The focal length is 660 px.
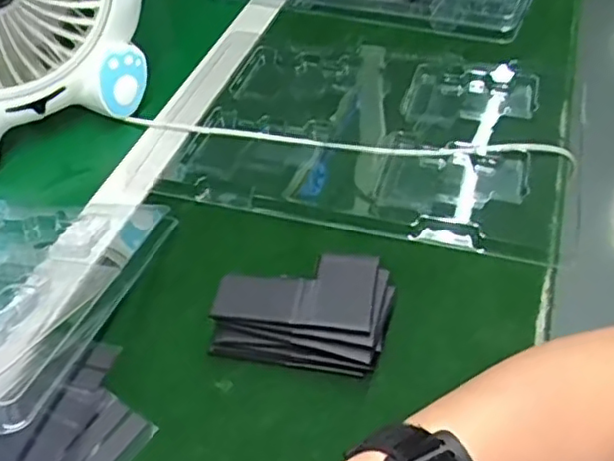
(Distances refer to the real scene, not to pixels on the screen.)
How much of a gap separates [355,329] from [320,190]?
0.161 meters

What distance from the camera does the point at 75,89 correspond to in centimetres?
57.0

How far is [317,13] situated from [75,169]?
0.333 metres

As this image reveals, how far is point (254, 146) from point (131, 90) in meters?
0.133

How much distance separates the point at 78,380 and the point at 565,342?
11.07 inches

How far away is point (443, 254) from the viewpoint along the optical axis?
46.4cm

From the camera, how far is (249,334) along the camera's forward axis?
0.392 m

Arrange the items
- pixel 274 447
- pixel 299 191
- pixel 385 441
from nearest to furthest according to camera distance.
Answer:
pixel 385 441
pixel 274 447
pixel 299 191

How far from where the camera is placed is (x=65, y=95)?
0.572 meters

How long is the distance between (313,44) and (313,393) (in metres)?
0.423

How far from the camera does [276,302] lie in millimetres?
395

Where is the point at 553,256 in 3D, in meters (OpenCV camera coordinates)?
(0.171, 0.018, 0.459)

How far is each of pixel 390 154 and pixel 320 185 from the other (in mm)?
72

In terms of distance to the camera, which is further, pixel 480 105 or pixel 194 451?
pixel 480 105

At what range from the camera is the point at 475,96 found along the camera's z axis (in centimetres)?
63.8

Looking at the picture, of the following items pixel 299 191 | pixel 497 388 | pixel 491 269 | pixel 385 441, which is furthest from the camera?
pixel 299 191

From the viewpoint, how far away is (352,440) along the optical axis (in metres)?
0.360

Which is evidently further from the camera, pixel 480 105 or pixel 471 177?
pixel 480 105

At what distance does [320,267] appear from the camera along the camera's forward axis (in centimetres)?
41.4

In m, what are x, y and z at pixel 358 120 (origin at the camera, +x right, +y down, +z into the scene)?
(0.050, -0.107, 0.639)

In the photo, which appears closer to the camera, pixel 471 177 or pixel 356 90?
pixel 471 177

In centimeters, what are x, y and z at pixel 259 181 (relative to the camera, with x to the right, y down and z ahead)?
(-3.7, -3.9, 51.6)

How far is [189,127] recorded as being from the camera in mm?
583
